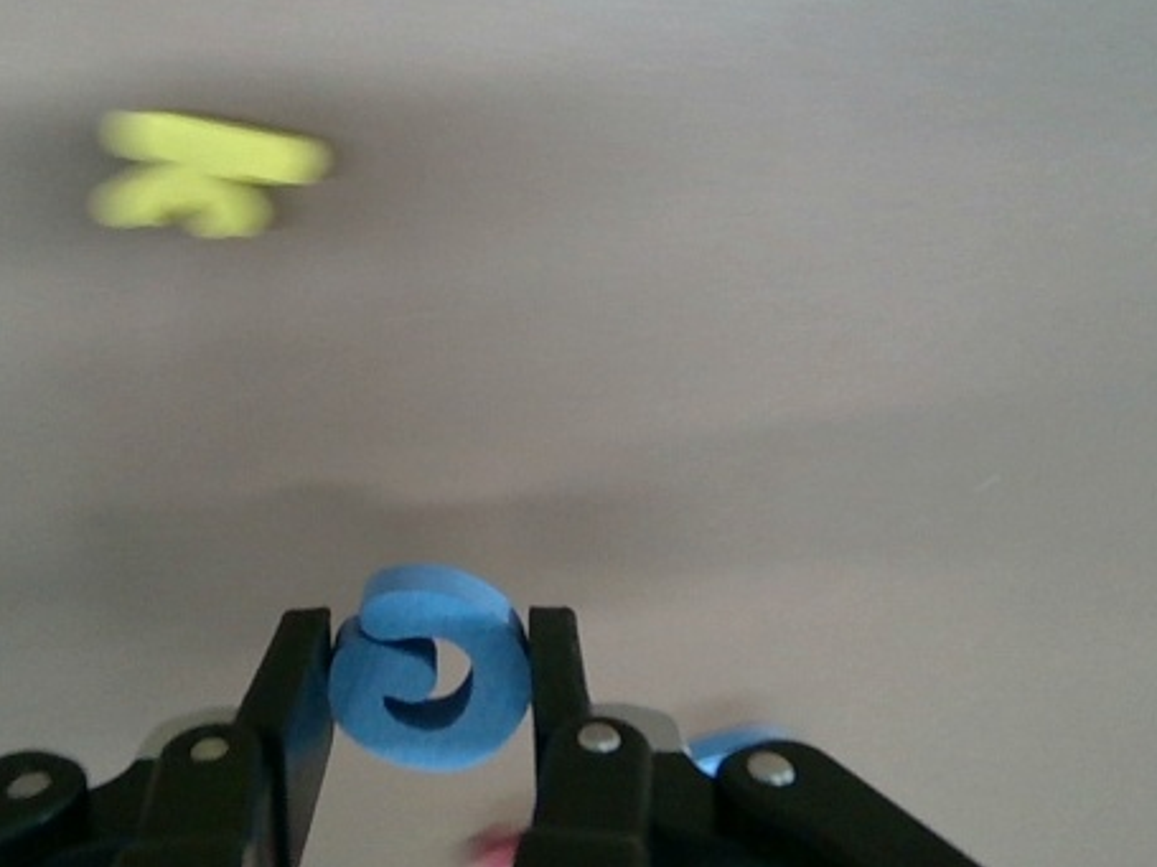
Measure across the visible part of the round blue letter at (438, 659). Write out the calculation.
Actual size: about 3.5 cm
Endpoints: (388, 761), (479, 579)
Size in pixels = sqrt((479 - 388)^2 + (761 - 579)^2) = 203 px
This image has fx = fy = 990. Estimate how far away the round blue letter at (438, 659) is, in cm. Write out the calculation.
Depth = focal length * actual size / size in pixels = 990 * 3.5 / 203 = 17.1 cm
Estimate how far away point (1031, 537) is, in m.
0.216
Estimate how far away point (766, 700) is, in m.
0.226
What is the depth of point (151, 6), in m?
0.182
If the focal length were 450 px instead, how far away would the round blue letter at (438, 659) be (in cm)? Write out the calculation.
Depth = focal length * actual size / size in pixels = 450 * 3.5 / 203 = 7.8 cm
